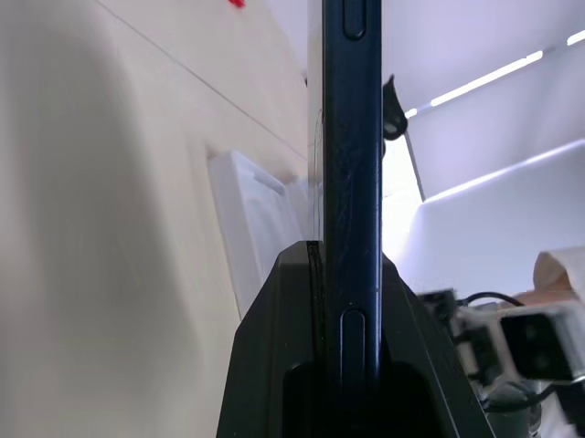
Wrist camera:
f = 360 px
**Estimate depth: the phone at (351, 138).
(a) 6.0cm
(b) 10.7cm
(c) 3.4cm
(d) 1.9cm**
a

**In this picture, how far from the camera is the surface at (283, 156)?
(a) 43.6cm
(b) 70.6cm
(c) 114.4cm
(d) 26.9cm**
a

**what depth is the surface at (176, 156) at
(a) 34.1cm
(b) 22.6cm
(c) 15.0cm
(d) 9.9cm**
b

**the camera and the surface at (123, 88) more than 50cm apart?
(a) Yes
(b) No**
b

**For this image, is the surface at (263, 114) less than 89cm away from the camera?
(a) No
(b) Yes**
b

